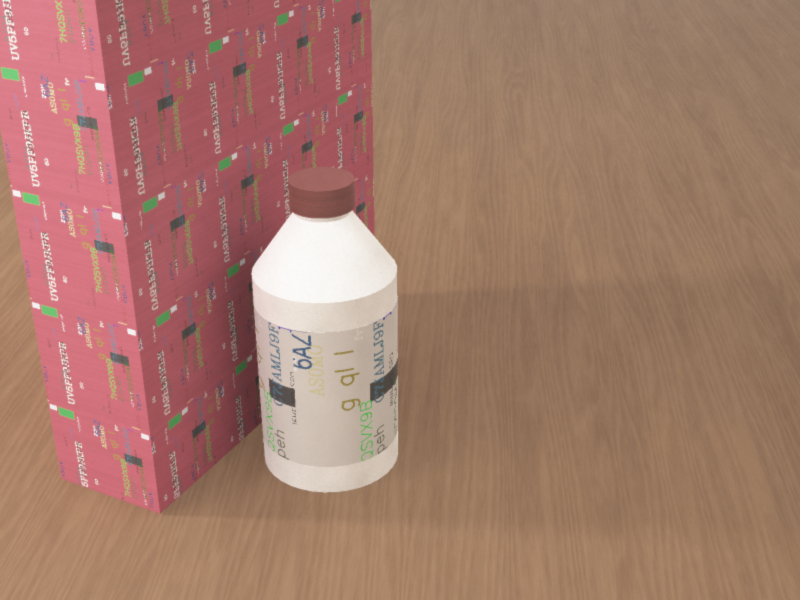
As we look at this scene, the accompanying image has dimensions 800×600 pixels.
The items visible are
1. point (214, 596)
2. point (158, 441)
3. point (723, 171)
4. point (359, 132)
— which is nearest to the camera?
point (214, 596)

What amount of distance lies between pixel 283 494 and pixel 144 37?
0.225 m

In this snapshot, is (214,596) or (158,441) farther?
(158,441)

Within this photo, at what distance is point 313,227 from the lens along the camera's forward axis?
1.661 ft

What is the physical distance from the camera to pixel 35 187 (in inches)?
18.91

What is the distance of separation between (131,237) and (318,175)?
9.1cm

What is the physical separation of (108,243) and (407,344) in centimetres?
24.4

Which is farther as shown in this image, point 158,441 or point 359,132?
point 359,132

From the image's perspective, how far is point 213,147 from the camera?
51.0 centimetres

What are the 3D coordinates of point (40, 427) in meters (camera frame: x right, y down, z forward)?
(-0.190, 0.067, 0.600)

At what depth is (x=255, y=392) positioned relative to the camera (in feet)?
1.933

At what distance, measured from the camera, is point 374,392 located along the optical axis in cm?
53.3

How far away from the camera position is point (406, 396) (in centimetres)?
62.5

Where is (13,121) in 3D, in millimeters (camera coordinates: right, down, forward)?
(-160, -74, 470)

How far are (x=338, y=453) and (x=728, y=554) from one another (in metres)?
0.183

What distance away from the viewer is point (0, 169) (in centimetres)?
93.7

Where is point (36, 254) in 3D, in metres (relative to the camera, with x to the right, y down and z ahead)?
(-0.159, -0.020, 0.498)

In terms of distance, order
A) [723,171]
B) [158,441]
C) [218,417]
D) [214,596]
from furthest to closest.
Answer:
[723,171] > [218,417] > [158,441] > [214,596]

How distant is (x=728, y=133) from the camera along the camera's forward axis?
3.313 feet

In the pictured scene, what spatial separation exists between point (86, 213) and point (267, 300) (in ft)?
0.292

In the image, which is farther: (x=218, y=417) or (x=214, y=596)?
(x=218, y=417)

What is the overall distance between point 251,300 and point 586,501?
19.1 cm

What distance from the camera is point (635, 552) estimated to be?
50.9cm
